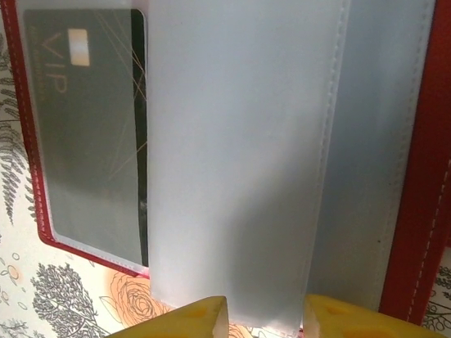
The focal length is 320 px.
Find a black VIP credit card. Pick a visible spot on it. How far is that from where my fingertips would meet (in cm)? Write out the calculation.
Where the fingertips would meet: pixel (265, 309), depth ≈ 9.3 cm
Black VIP credit card: pixel (85, 53), depth ≈ 10.2 cm
Forward = object depth - fingertip depth = 10.2 - 9.3 = 0.9 cm
Right of the fingertips ≈ -5.8 cm
Down from the fingertips ≈ -7.9 cm
Total distance = √(forward² + right² + down²) = √(0.9² + (-5.8)² + (-7.9)²) = 9.8 cm
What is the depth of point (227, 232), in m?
0.092
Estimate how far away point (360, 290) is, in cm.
8.9
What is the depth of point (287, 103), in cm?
7.7
